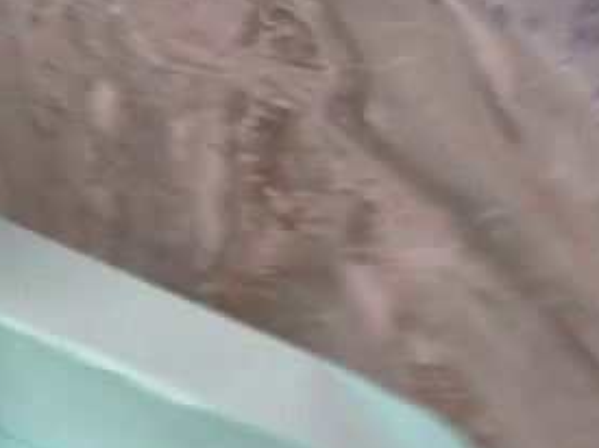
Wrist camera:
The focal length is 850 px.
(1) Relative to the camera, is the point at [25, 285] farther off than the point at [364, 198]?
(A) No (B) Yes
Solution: (A)
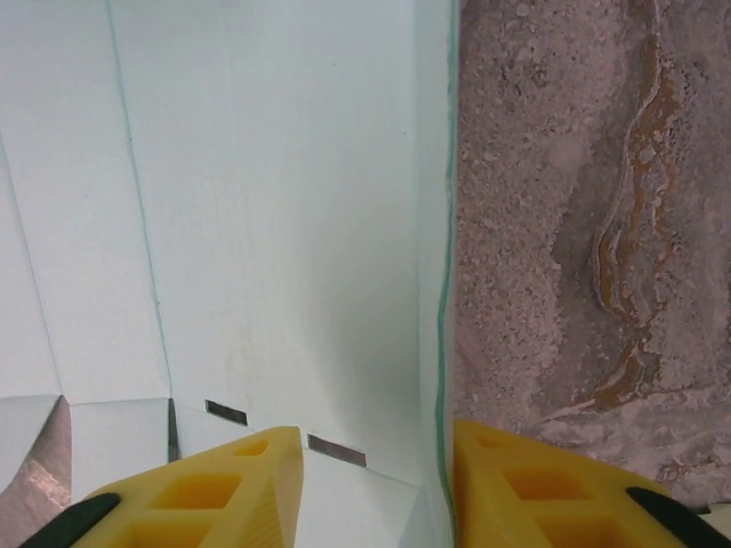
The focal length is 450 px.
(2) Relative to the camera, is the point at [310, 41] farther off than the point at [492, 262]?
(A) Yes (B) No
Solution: (B)
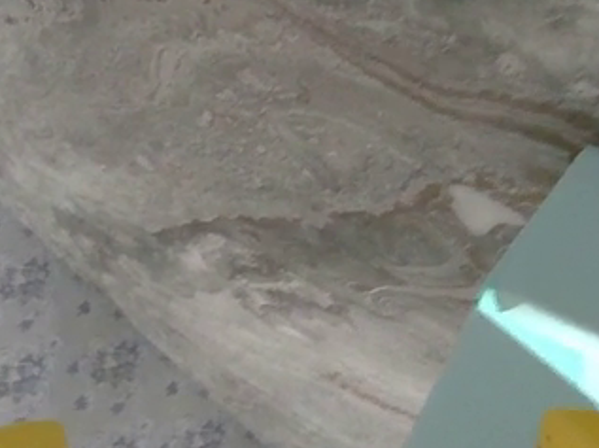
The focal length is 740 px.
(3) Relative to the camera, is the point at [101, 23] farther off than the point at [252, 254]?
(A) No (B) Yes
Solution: (A)
